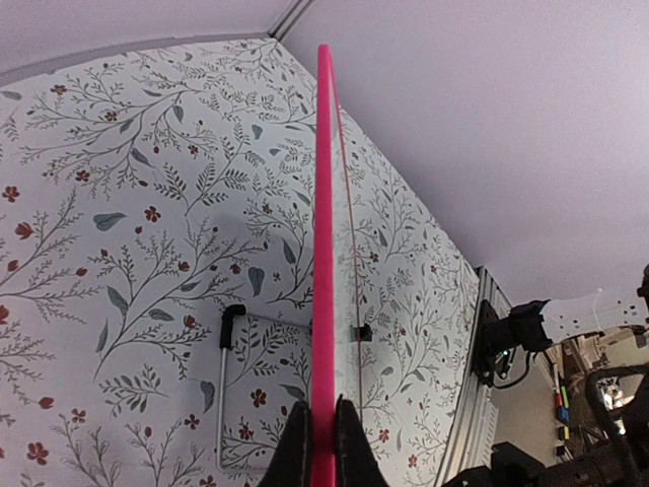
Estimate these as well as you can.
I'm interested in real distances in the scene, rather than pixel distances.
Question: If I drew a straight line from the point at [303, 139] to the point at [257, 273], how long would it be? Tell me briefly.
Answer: Close to 26.4 centimeters.

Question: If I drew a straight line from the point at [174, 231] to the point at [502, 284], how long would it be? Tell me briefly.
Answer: Close to 76.2 centimeters.

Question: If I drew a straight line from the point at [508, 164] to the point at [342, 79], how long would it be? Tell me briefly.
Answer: Close to 40.0 centimeters.

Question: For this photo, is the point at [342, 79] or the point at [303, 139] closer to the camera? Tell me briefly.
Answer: The point at [303, 139] is the nearer one.

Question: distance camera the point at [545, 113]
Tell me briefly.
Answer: Looks like 54.8 centimeters.

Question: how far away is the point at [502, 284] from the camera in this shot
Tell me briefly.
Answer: It's 77.8 centimeters away.

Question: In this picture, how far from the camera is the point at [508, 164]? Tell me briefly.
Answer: Its depth is about 63.6 centimeters.

